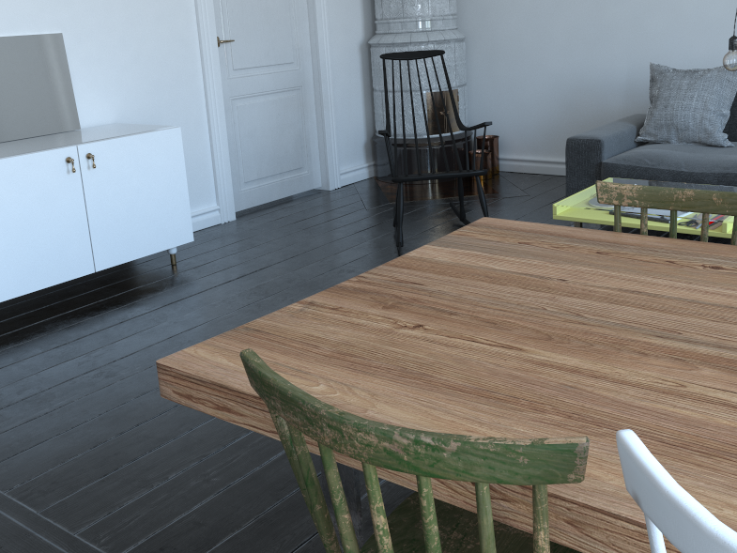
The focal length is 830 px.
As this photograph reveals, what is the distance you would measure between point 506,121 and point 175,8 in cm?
262

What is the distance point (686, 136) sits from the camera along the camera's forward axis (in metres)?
4.65

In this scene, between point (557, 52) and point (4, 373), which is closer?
point (4, 373)

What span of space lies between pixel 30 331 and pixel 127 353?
597 mm

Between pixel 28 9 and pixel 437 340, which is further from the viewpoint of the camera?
pixel 28 9

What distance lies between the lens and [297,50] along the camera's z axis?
5643 mm

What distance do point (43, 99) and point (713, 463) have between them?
3.97 m

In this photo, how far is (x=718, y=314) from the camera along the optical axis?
1.37m

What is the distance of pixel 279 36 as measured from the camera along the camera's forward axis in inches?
216

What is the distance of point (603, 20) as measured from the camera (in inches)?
215

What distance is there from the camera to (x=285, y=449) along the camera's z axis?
3.54ft

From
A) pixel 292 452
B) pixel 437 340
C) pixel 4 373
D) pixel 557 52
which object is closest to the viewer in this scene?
pixel 292 452

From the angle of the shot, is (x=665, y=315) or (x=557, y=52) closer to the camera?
(x=665, y=315)

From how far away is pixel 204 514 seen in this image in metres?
2.21

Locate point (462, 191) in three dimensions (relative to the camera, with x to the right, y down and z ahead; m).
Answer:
(0.54, -0.49, 4.69)

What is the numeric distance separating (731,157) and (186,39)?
3.14 m

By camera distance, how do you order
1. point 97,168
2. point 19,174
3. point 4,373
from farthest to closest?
point 97,168
point 19,174
point 4,373

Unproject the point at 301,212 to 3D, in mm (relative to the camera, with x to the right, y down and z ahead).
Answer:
(-435, -419, 5392)

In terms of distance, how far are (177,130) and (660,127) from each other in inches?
107

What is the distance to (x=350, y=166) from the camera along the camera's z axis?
619cm

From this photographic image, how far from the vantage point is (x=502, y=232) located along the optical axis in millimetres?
1931

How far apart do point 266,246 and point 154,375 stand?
1.69 metres

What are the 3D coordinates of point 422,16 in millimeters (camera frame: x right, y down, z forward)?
(378, -1837, 5708)
